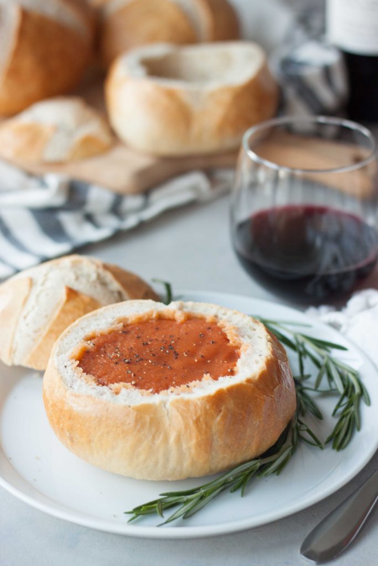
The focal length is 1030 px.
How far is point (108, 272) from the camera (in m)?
0.651
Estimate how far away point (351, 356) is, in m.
0.617
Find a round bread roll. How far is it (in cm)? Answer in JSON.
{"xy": [167, 389], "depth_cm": 53.0}
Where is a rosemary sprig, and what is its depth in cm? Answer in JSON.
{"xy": [291, 432], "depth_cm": 56.2}
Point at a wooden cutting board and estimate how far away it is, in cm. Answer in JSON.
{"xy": [131, 167], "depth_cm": 86.5}
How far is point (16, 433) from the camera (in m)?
0.575
